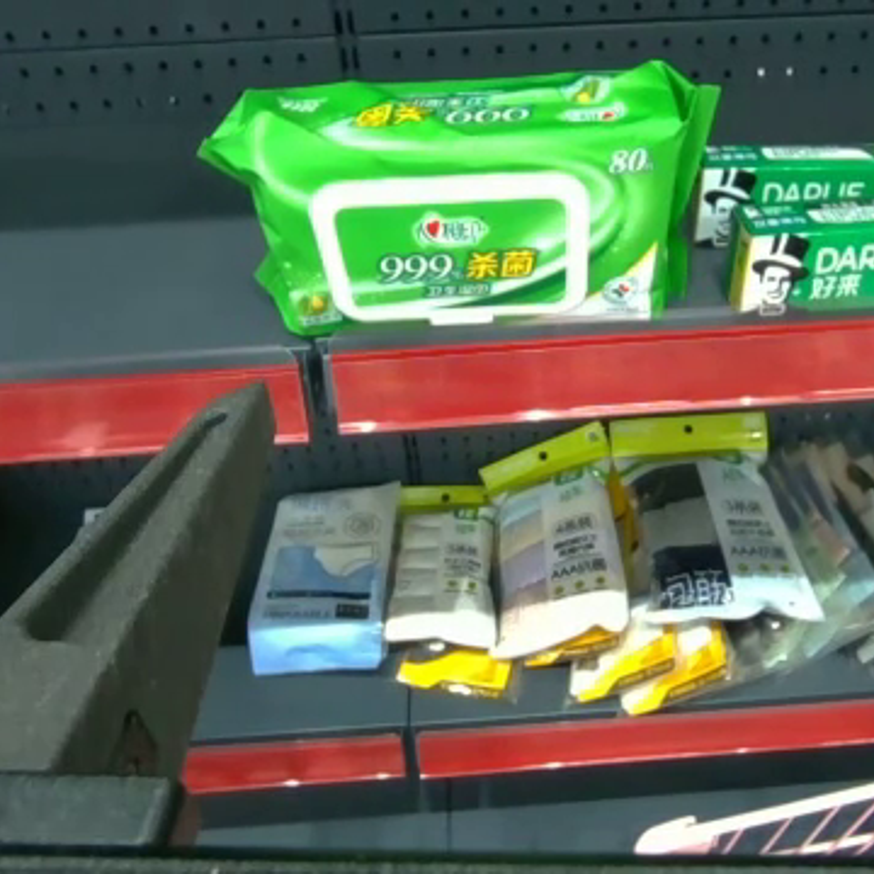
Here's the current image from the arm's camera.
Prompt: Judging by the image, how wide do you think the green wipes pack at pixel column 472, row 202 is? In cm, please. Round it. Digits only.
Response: 10

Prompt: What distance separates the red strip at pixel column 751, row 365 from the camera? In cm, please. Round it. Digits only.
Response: 40

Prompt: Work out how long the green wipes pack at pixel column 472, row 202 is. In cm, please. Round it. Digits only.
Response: 18

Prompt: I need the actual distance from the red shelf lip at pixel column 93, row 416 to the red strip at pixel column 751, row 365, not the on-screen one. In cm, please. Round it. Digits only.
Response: 32

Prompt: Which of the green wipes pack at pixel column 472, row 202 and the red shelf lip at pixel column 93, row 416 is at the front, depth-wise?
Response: green wipes pack

